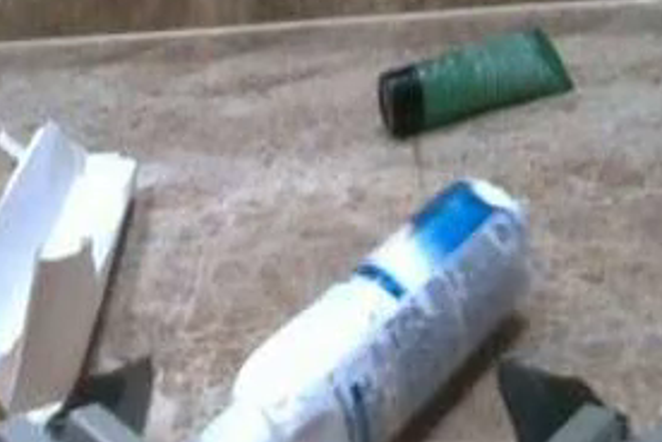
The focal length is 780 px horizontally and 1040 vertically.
Input: How big is the dark green block seen at 473,80 along its longest side?
A) 0.10 meters
B) 0.02 meters
C) 0.06 meters
D) 0.03 meters
Output: A) 0.10 meters
Input: farther from camera: the tube seen at 365,332 or the dark green block seen at 473,80?
A) the tube
B) the dark green block
Output: B) the dark green block
